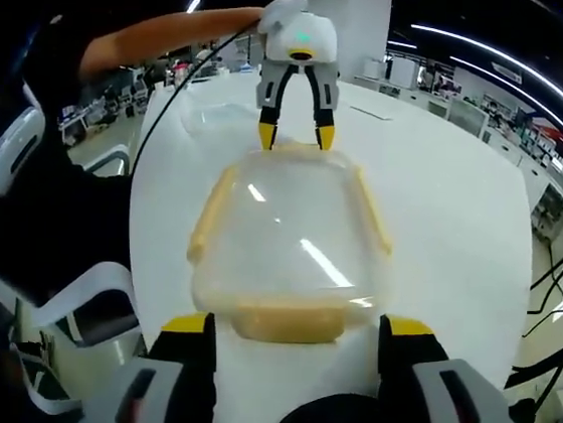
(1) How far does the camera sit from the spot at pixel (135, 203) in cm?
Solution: Close to 20.9 cm.
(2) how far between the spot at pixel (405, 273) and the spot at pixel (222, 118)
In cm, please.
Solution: Approximately 45.4 cm.
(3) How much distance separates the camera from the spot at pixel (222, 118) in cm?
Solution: Somewhere near 43.5 cm.
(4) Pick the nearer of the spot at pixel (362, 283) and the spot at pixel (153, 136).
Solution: Should be the spot at pixel (362, 283).
